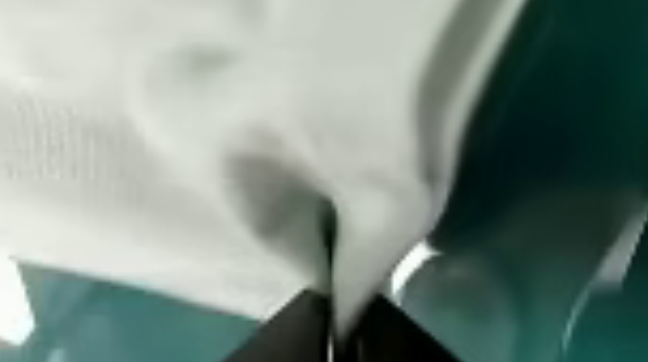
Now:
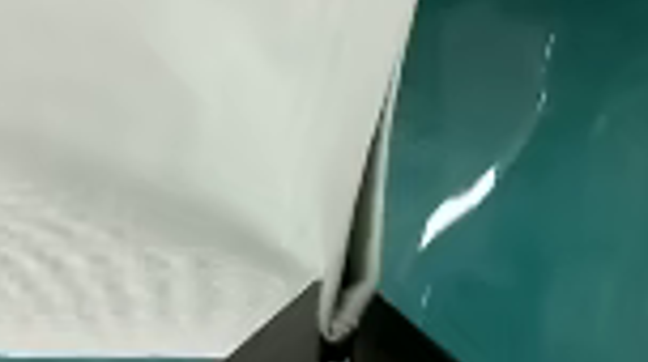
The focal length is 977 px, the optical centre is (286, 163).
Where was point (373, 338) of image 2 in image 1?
on the gripper
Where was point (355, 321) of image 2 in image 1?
on the gripper
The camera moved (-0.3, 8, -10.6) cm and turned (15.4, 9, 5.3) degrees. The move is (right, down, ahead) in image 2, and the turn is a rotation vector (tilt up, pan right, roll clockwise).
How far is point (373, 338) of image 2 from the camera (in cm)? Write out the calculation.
In image 1: it moves with the camera, so can't triangulate
Depth ≈ 14.0 cm
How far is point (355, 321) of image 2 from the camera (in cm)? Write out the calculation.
In image 1: it moves with the camera, so can't triangulate
Depth ≈ 14.8 cm
